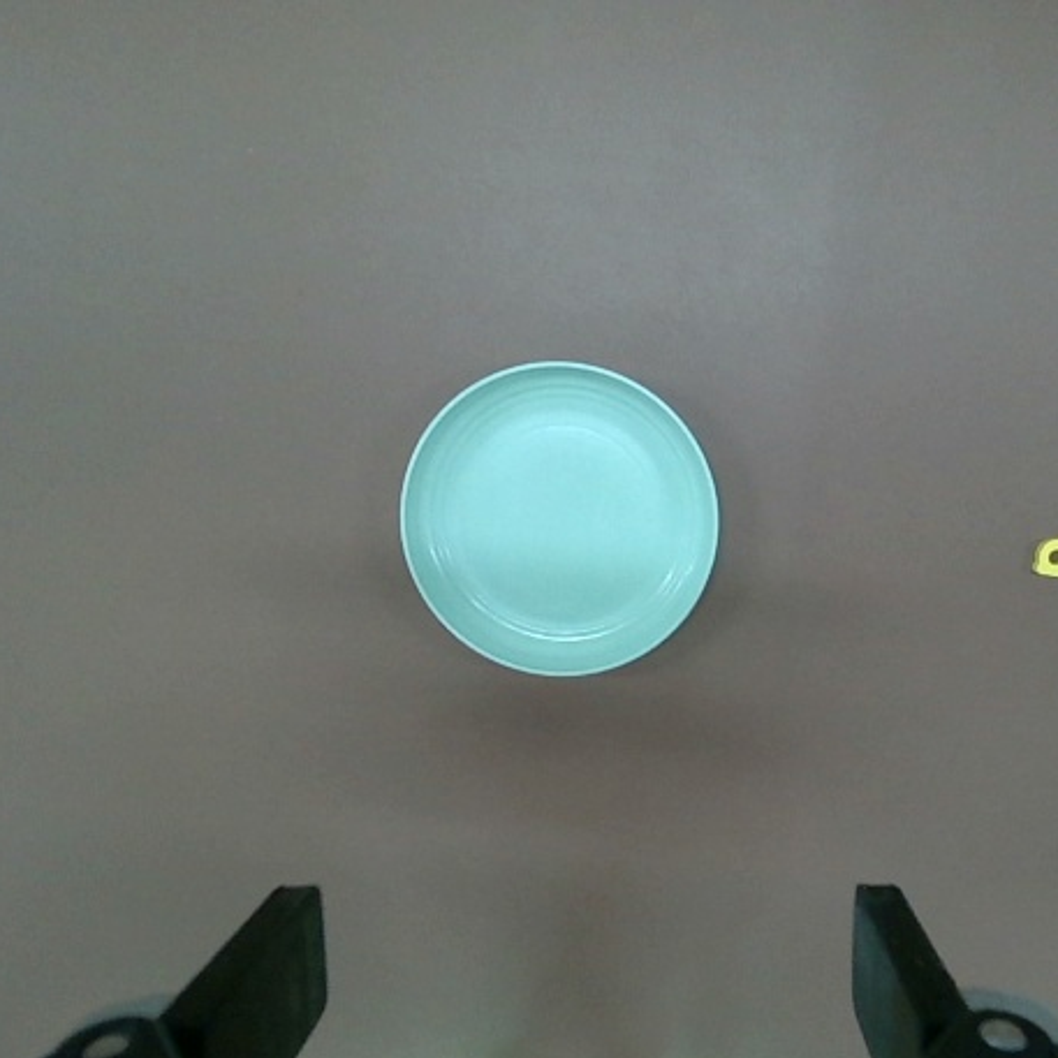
Question: need width of the green plate at (561, 503)
A rough figure will do. Write numbers in words.
Answer: twenty centimetres

